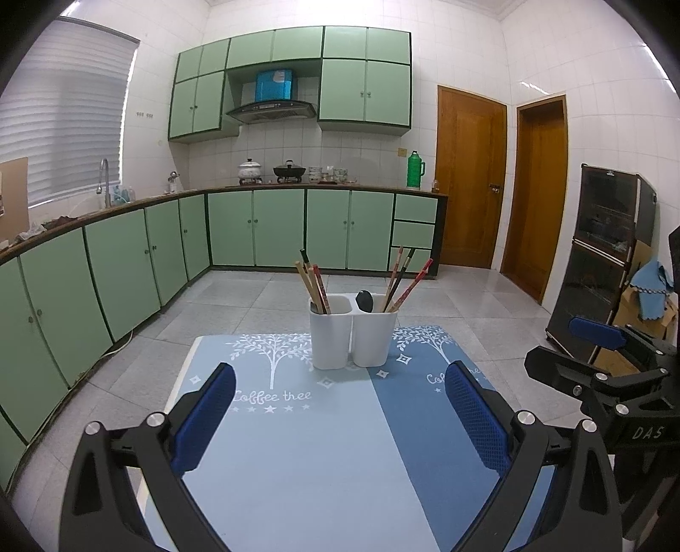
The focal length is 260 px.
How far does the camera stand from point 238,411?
0.351m

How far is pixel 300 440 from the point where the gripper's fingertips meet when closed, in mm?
261

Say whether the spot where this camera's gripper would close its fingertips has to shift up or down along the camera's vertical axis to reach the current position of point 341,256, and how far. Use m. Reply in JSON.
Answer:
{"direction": "up", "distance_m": 0.310}

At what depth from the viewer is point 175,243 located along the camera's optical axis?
1.636 metres

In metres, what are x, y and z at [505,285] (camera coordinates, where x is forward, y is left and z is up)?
(2.294, -1.695, 0.036)

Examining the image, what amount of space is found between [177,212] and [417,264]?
6.670 ft

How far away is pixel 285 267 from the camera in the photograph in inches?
90.04

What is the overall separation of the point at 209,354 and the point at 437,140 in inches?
107.61

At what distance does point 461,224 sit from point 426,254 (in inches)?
32.22

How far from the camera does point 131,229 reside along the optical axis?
1131 mm

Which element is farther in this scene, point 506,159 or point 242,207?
point 506,159

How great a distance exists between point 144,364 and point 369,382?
4.110ft

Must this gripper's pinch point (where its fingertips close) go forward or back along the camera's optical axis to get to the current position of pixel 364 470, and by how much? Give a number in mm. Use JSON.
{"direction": "forward", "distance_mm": 144}

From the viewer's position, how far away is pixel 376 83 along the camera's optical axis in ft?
5.471

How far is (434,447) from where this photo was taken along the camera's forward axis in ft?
0.997

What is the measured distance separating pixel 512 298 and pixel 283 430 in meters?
2.359

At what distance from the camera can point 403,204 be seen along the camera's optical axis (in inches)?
79.36

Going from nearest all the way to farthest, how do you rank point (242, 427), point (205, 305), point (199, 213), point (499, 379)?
point (242, 427)
point (499, 379)
point (205, 305)
point (199, 213)

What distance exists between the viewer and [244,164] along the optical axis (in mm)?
2094

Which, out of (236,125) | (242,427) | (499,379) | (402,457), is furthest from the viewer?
(236,125)

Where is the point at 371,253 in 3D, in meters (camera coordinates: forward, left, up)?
(2.208, -0.266, 0.299)

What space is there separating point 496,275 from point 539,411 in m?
2.012

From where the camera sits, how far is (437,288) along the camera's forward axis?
2.130 m

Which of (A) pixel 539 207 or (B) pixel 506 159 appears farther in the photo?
(B) pixel 506 159

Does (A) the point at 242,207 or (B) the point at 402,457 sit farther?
(A) the point at 242,207

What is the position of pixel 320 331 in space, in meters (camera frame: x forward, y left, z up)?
(0.421, 0.032, -0.070)

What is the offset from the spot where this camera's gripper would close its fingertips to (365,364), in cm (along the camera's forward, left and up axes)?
(33.7, -4.8, -10.5)
